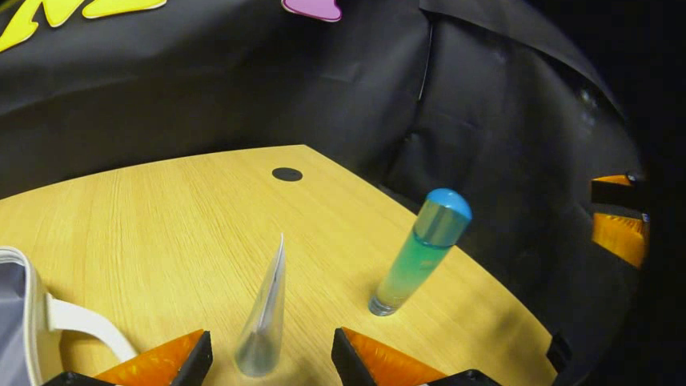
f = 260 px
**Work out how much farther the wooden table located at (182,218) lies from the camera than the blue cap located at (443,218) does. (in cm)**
The camera's distance to the wooden table located at (182,218) is greater than its distance to the blue cap located at (443,218) by 10.0 cm.

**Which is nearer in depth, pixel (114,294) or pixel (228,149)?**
Depth-wise, of pixel (114,294) and pixel (228,149), the nearer is pixel (114,294).

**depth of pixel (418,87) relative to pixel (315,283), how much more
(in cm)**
Pixel (418,87) is farther from the camera than pixel (315,283) by 51.3 cm.

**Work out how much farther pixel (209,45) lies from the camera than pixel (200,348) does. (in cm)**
The offset in depth of pixel (209,45) relative to pixel (200,348) is 24.6 cm.

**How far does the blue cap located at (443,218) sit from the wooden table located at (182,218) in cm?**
Taking depth into account, the wooden table located at (182,218) and the blue cap located at (443,218) are 28.6 cm apart.

